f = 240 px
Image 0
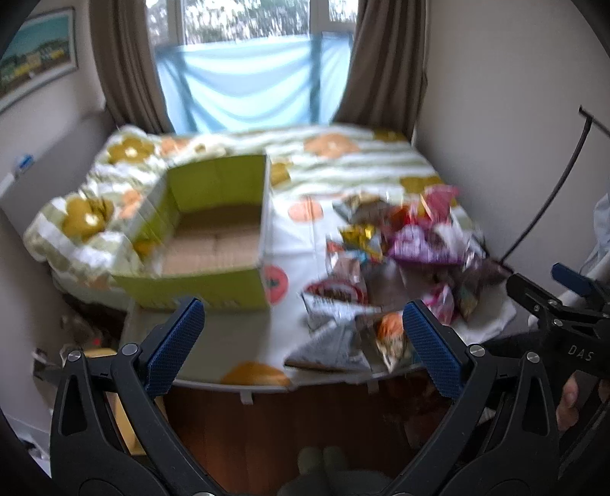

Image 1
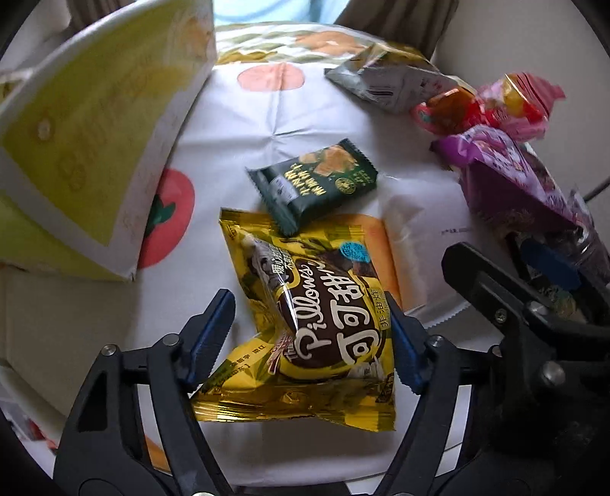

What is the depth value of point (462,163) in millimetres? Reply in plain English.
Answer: 167 mm.
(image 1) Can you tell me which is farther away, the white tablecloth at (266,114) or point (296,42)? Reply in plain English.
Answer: Probably point (296,42).
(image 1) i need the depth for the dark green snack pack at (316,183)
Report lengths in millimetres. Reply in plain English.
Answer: I'd estimate 160 mm.
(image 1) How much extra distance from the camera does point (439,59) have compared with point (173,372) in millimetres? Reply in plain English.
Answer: About 795 mm.
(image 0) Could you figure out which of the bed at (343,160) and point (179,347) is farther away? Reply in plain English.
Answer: That would be the bed at (343,160).
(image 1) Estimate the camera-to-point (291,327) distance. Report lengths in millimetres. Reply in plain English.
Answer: Around 79 mm.
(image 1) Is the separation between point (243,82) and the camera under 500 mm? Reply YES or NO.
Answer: YES
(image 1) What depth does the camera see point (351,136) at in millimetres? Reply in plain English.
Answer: Roughly 211 mm from the viewpoint.
